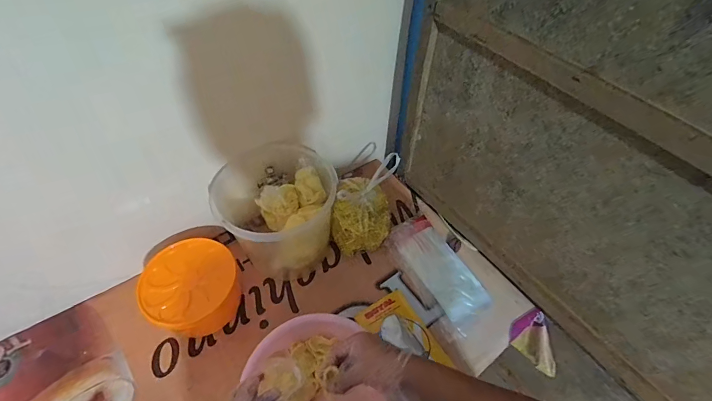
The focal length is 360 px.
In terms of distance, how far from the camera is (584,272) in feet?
2.287

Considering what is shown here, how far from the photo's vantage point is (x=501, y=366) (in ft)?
3.442

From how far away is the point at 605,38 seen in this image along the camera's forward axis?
0.488 meters

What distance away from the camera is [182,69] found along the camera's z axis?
0.703m

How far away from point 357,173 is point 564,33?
651 mm

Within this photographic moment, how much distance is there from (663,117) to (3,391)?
1221 millimetres

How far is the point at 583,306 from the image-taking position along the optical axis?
72.9 cm

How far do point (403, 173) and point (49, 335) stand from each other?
2.972 ft

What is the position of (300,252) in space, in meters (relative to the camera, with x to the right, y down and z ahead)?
(-0.132, 0.124, 0.860)

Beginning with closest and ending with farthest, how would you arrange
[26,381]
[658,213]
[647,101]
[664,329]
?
[647,101] < [658,213] < [664,329] < [26,381]

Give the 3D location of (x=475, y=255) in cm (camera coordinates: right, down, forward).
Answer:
(30.1, 13.9, 91.1)

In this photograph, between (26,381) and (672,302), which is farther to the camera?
(26,381)

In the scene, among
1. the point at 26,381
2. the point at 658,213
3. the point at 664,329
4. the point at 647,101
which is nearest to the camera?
the point at 647,101

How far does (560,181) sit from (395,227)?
40.1 centimetres

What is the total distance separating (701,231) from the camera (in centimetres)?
49.9

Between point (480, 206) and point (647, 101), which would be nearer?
point (647, 101)

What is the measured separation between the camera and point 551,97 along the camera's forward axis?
58.3 cm

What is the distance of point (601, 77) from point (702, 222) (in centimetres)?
23.8

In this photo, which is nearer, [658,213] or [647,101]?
[647,101]

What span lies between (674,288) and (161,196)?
93.0 cm

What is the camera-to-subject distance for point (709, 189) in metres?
0.454

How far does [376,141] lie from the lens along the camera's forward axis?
1.065 meters

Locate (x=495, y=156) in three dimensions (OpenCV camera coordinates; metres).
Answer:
(0.286, -0.089, 0.741)
